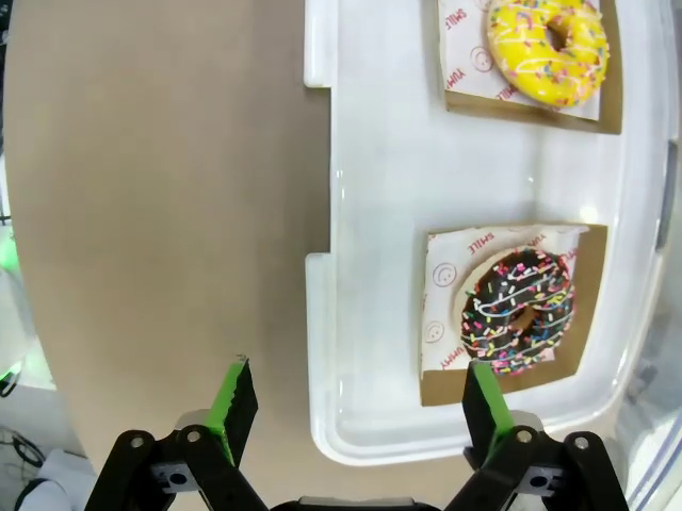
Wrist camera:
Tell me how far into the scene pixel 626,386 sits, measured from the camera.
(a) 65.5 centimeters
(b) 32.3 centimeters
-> (b) 32.3 centimeters
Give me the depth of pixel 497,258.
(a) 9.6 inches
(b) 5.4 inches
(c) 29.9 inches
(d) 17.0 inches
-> (a) 9.6 inches
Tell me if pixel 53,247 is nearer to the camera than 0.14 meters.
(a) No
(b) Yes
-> (a) No
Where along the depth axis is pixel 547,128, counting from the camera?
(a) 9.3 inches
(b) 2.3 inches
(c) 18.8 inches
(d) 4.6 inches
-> (a) 9.3 inches
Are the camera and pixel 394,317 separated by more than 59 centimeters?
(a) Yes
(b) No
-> (b) No
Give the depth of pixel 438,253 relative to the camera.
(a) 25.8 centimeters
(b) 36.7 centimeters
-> (a) 25.8 centimeters
